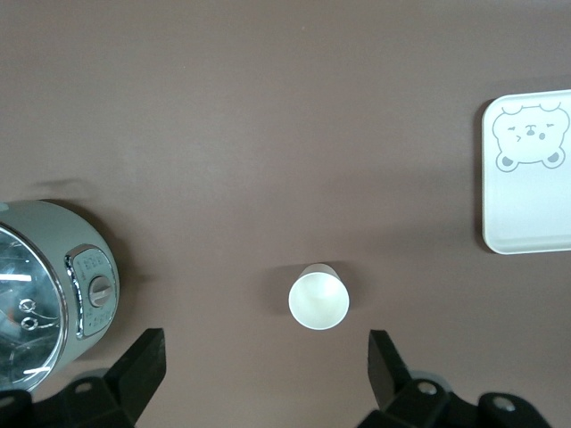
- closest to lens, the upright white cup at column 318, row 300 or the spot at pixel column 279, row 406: the upright white cup at column 318, row 300
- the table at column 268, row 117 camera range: 494 mm
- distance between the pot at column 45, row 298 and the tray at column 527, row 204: 679 mm
